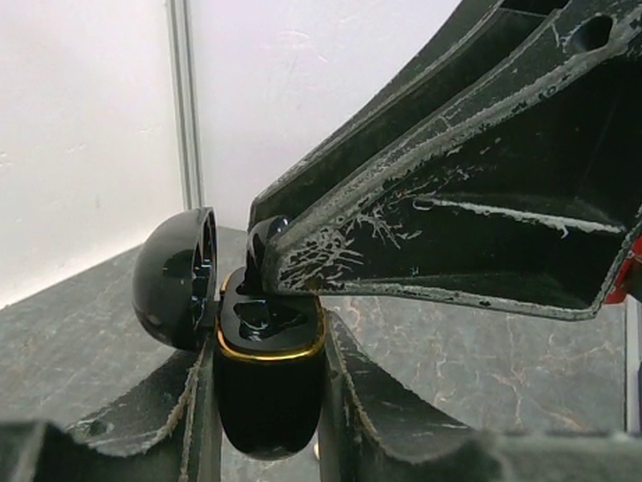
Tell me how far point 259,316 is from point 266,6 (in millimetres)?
825

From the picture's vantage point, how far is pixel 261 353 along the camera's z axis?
115mm

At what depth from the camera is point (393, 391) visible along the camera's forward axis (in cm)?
9.4

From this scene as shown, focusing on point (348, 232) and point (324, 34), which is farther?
point (324, 34)

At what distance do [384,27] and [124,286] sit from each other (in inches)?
20.30

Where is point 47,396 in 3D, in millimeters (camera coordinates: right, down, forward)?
(-269, 153, 511)

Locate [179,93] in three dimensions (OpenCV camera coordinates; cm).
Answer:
(-25.0, -26.1, 95.7)

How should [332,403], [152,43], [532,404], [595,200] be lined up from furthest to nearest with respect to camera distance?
1. [152,43]
2. [532,404]
3. [595,200]
4. [332,403]

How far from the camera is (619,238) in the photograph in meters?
0.126

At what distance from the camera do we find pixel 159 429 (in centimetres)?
7.2

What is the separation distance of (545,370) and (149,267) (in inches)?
21.49

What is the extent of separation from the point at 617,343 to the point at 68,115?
767 mm

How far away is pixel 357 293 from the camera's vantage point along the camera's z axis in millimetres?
129

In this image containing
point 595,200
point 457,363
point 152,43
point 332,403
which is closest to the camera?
point 332,403

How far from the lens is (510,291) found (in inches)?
5.31

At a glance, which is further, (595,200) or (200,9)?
(200,9)

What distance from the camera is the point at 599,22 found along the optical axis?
0.109 m

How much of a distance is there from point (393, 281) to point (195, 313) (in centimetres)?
4.7

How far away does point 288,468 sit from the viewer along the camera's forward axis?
435 mm

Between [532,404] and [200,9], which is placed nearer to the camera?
[532,404]

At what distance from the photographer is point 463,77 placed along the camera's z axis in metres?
0.135

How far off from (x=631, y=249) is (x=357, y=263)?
61mm

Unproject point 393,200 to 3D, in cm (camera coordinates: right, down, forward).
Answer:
(1.6, -0.9, 12.0)
